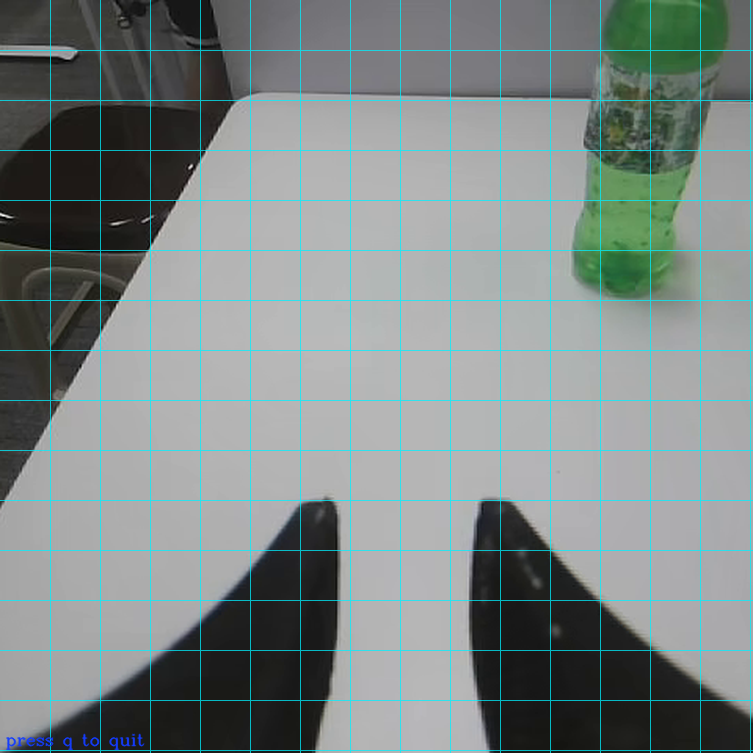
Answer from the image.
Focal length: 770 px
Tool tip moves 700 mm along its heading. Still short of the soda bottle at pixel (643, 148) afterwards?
no
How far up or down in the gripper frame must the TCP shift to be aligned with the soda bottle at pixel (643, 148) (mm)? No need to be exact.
up 32 mm
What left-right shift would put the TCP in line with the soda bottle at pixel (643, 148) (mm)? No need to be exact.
right 128 mm
